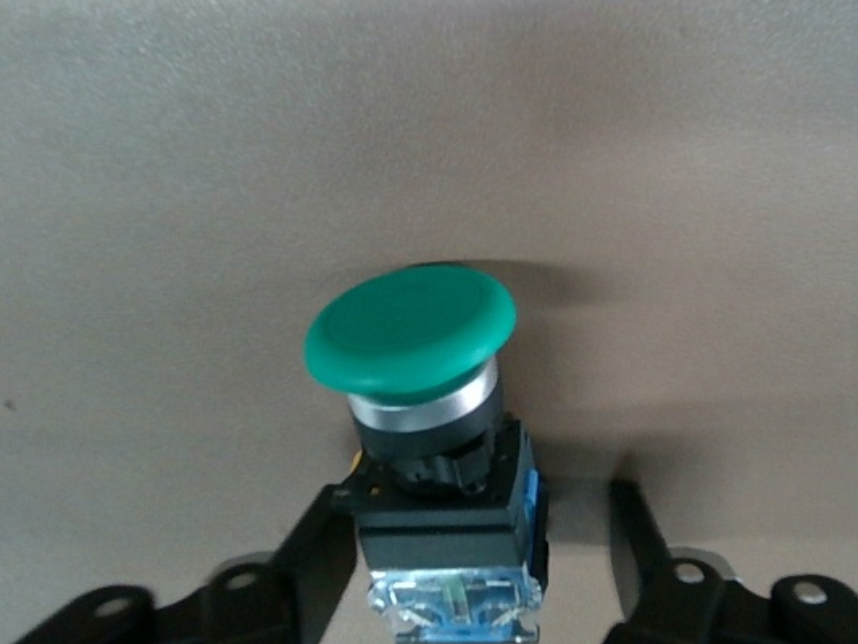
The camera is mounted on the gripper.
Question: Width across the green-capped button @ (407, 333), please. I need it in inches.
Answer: 1.5 in or so.

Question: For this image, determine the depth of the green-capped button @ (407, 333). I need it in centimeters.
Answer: Approximately 11.1 cm.

